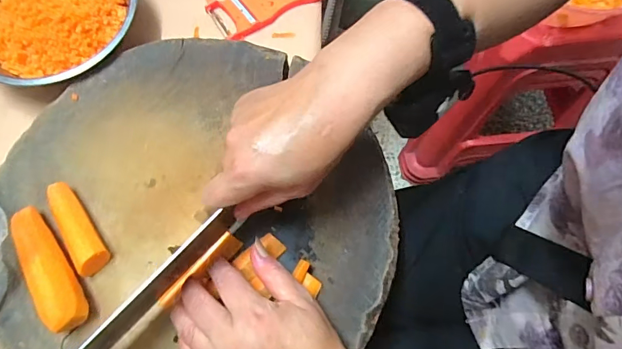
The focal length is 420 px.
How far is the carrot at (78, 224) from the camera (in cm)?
36.1
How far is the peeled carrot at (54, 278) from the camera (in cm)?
34.4
